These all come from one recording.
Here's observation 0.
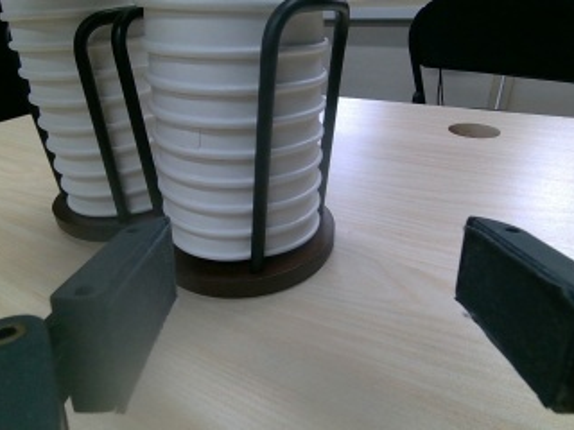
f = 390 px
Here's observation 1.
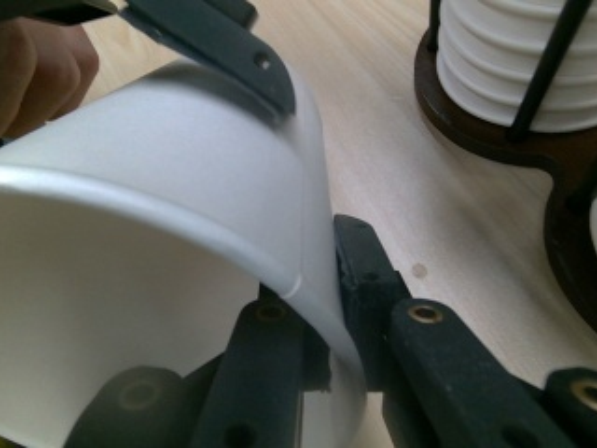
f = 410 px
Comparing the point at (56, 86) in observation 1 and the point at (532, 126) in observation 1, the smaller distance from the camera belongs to the point at (56, 86) in observation 1.
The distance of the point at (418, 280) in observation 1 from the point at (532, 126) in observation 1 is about 3.1 inches.
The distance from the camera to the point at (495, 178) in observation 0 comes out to 12.0 inches.
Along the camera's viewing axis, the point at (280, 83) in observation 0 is 6.3 inches out.
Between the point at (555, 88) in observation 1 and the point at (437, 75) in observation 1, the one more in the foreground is the point at (555, 88) in observation 1.
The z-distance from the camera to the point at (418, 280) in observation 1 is 6.6 inches.
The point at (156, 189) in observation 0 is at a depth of 8.3 inches.
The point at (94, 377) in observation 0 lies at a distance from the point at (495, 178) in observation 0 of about 12.3 inches.
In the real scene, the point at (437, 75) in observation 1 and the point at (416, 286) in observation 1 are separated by 4.1 inches, point to point.
